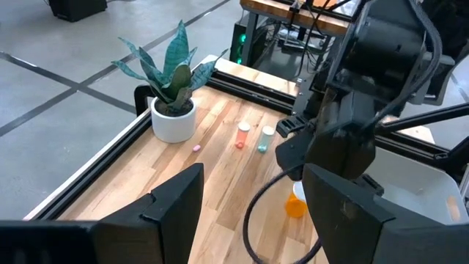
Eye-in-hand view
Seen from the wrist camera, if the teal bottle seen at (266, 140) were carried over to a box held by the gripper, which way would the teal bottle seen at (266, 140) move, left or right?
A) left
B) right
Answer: A
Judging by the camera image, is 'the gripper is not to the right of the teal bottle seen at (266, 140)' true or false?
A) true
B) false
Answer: A
